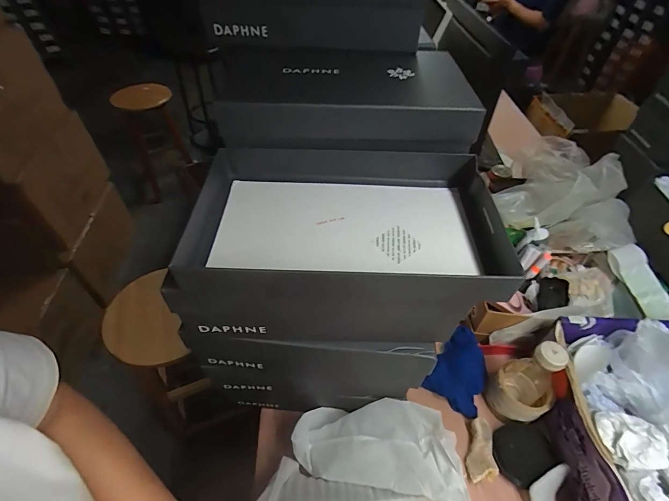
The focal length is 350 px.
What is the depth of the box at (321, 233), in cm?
41.3
